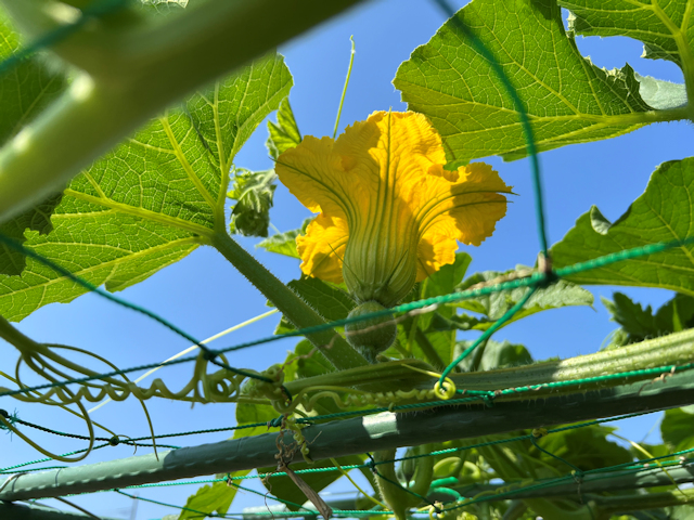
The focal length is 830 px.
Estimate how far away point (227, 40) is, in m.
0.252
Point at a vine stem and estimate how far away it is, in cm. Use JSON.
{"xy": [288, 303], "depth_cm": 43.6}
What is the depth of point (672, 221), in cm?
51.7
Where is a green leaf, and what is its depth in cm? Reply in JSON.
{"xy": [511, 299], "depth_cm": 62.8}
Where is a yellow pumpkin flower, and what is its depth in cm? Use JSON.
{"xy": [386, 205], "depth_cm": 43.4}
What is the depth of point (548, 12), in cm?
44.6
